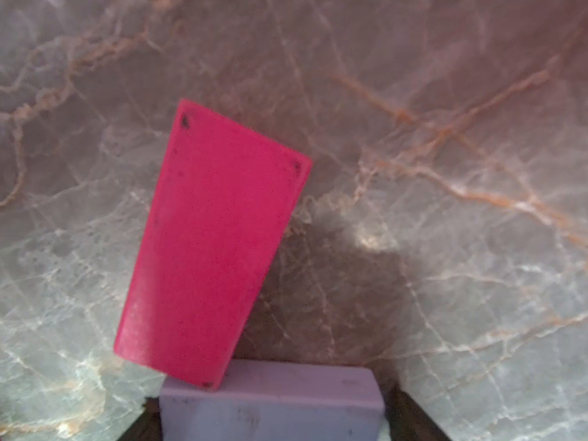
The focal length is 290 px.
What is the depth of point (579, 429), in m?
0.108
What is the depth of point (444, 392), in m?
0.094
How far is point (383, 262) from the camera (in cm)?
8.1
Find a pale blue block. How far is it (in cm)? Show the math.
Location: (267, 431)
Edges: (160, 414), (381, 427)
Apparent size = √((381 - 160)² + (427 - 414)²) = 221 px
Physical size ≈ 6.0 cm
Distance from the camera = focal length × physical size / apparent size = 290 × 6.0 / 221 = 7.9 cm
